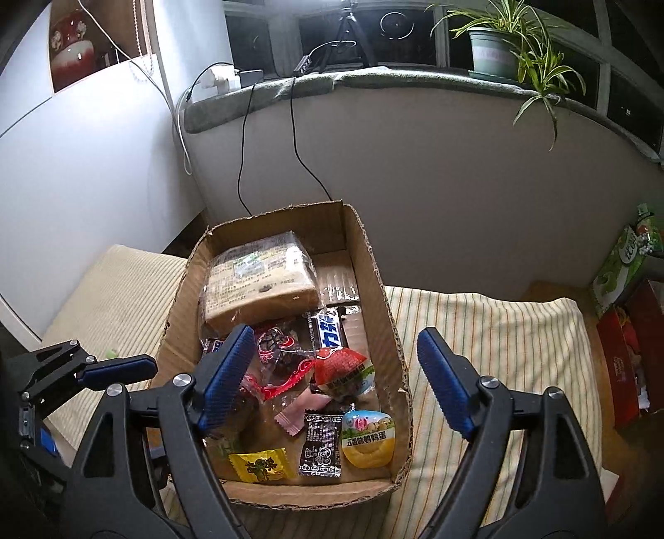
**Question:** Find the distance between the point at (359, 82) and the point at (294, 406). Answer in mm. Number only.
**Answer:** 472

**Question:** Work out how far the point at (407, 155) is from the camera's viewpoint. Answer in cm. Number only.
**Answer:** 43.9

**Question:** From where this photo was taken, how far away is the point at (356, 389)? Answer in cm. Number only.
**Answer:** 16.4

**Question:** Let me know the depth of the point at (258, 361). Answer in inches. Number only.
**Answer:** 6.9

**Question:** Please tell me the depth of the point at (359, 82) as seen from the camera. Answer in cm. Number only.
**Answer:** 36.6

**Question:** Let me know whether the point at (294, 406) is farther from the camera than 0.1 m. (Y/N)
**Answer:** Y

